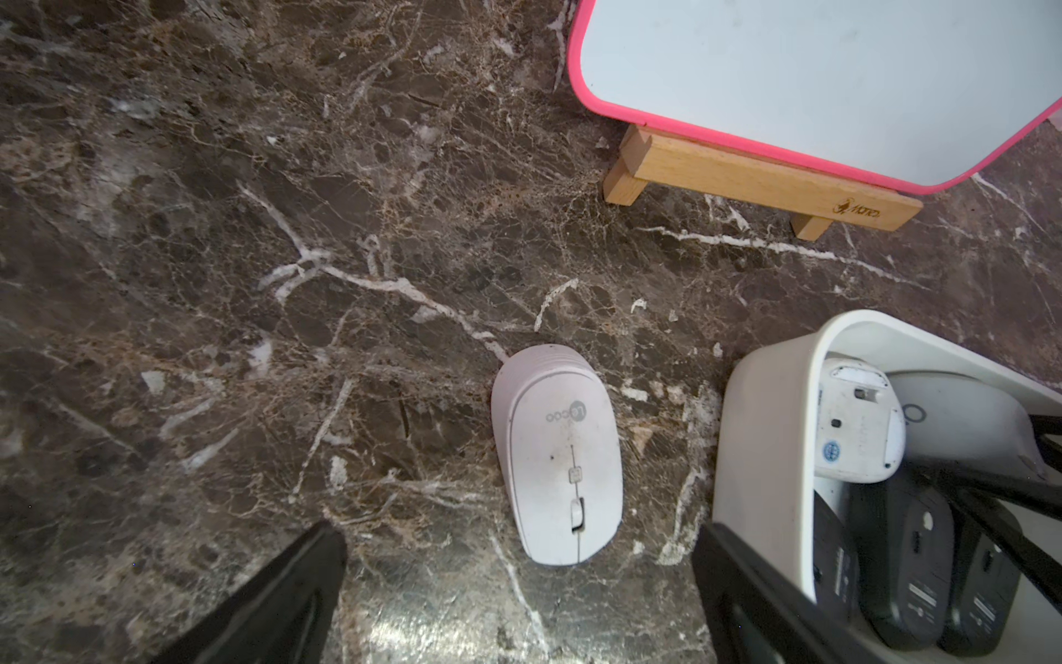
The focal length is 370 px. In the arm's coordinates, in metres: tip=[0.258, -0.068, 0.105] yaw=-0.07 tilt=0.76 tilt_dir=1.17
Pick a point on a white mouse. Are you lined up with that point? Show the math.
White mouse: pixel (551, 406)
Spot straight below the gripper: (463, 488)
Offset right in the image ≈ 0.034 m
Offset up in the image ≈ 0.035 m
Image right, in the arm's axes = (cos(yaw), sin(yaw)) = (cos(-0.07), sin(-0.07)) = (0.998, -0.070)
Image up, in the arm's axes = (-sin(yaw), cos(yaw)) = (0.070, 0.998)
Move = offset right * image right + offset up * image up = 0.034 * (0.998, -0.070) + 0.035 * (0.070, 0.998) = (0.036, 0.033) m
Target = tip + move = (0.258, -0.068) + (0.036, 0.033) = (0.294, -0.035) m
Length of the move = sqrt(0.036^2 + 0.033^2) = 0.049 m
Lined up (within 0.02 m)? 0.049 >= 0.02, so no
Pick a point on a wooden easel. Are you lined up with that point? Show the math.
Wooden easel: pixel (824, 199)
Spot straight below the gripper: (463, 488)
Offset right in the image ≈ 0.187 m
Offset up in the image ≈ 0.143 m
Image right, in the arm's axes = (cos(yaw), sin(yaw)) = (cos(-0.07), sin(-0.07)) = (0.998, -0.070)
Image up, in the arm's axes = (-sin(yaw), cos(yaw)) = (0.070, 0.998)
Move = offset right * image right + offset up * image up = 0.187 * (0.998, -0.070) + 0.143 * (0.070, 0.998) = (0.197, 0.130) m
Target = tip + move = (0.258, -0.068) + (0.197, 0.130) = (0.455, 0.062) m
Length of the move = sqrt(0.197^2 + 0.130^2) = 0.236 m
Lined up (within 0.02 m)? 0.236 >= 0.02, so no
